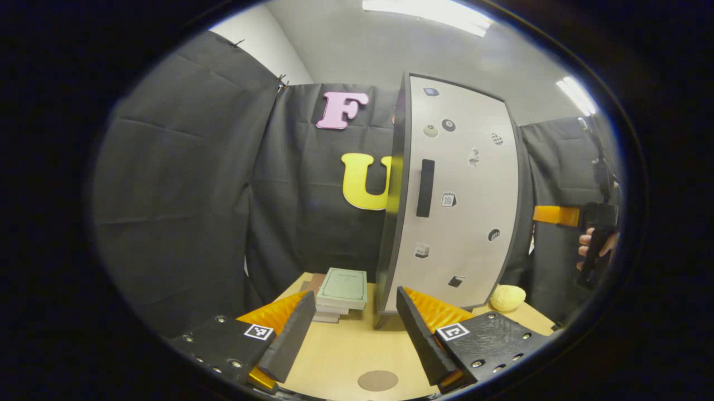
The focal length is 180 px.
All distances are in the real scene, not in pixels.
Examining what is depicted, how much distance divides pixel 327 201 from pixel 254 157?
1.711 ft

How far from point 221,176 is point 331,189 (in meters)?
0.562

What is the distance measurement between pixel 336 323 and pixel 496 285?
0.567 meters

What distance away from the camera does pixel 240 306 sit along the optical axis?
2.276 ft

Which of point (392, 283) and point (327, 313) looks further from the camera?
point (327, 313)

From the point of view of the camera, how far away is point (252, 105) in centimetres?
77.2

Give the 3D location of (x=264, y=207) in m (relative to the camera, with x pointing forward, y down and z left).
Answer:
(0.850, 0.024, 0.486)

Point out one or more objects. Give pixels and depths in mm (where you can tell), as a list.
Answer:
- round brown coaster (377, 380)
- black vertical handle (425, 187): 372 mm
- tall grey cabinet (462, 184): 372 mm

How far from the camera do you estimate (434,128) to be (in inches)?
14.46

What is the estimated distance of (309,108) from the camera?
0.899 m

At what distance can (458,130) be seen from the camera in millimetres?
366

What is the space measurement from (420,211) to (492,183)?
0.779ft

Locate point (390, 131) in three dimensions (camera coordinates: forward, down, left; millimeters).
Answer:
(893, -447, -188)

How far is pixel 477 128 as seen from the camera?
1.196 ft

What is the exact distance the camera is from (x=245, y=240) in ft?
2.697

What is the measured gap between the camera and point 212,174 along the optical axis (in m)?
0.619

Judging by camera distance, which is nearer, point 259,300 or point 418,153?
point 418,153

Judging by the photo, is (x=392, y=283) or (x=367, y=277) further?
(x=367, y=277)
